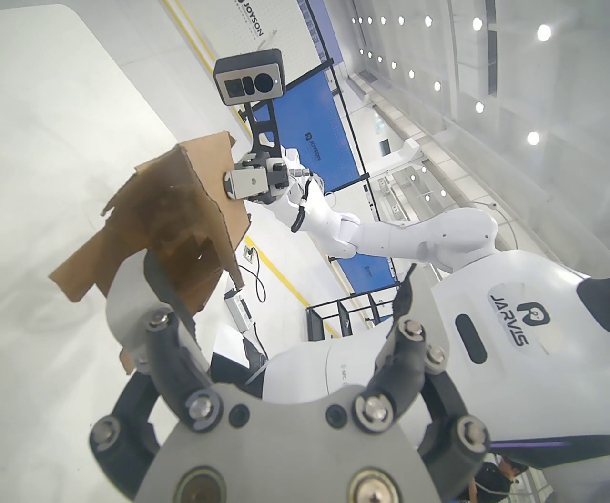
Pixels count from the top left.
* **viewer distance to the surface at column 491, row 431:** 0.26 meters
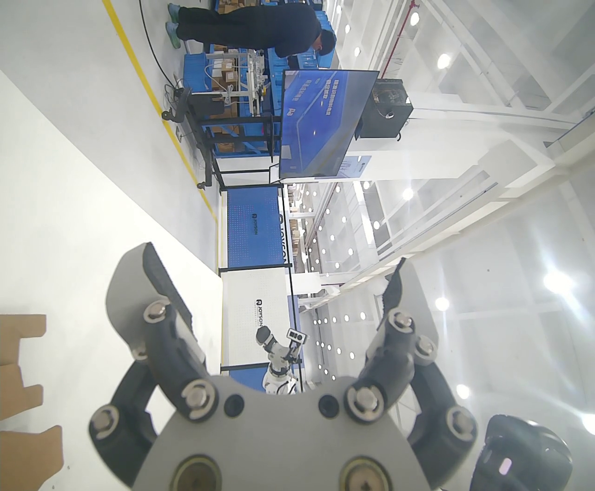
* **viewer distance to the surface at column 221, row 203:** 4.02 meters
